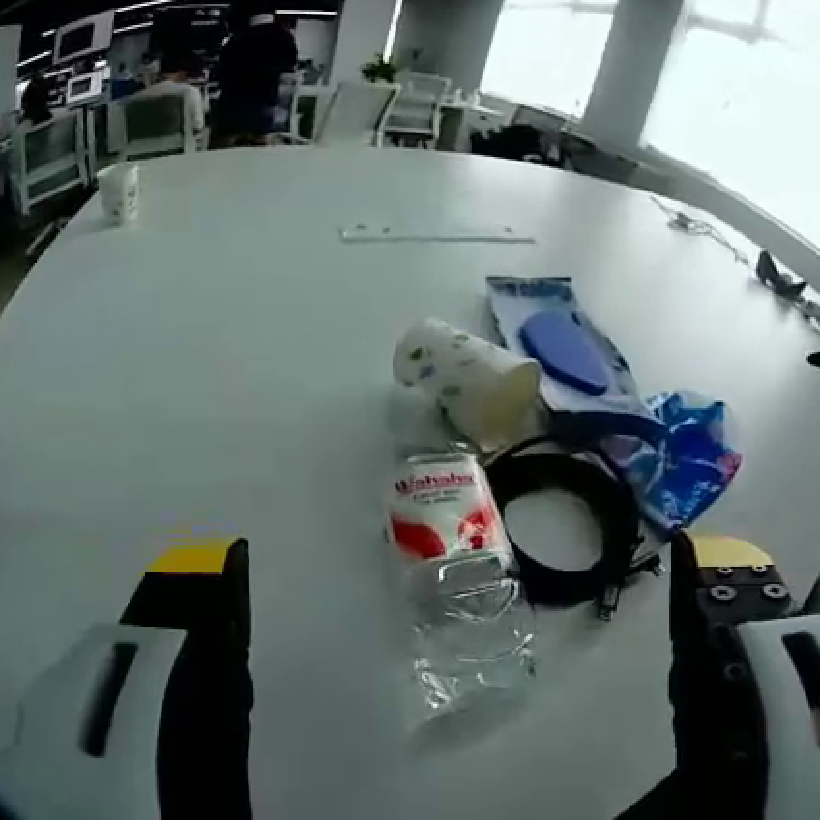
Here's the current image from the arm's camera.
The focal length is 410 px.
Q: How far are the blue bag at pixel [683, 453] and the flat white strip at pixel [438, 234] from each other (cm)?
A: I'd say 40.3 centimetres.
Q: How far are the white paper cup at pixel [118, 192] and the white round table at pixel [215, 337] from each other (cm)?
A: I'd say 35.8 centimetres.
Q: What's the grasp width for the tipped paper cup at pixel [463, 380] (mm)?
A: Something like 51 millimetres.
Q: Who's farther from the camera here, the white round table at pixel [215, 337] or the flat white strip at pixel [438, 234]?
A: Looks like the flat white strip.
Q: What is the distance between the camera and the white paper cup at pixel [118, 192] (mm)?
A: Its depth is about 395 millimetres.
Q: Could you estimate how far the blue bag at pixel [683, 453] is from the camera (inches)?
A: It's about 11.2 inches away.
